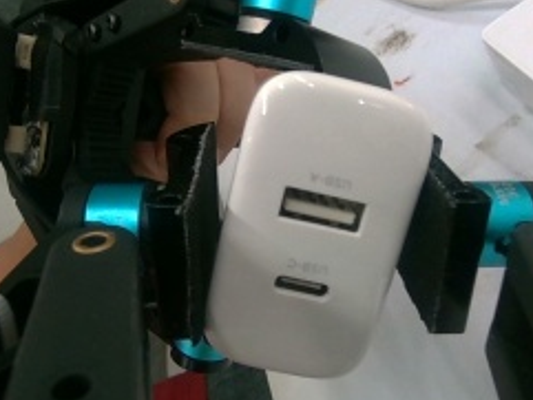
> Roughly how long would you say the white USB charger is? Use centimeters. Just the number.
5.6
> Width of the white USB charger please. Use centimeters. Just the number.
3.3
> How far away does the white USB charger sit from the point where this was shot? Use centimeters. Just the number.
8.5
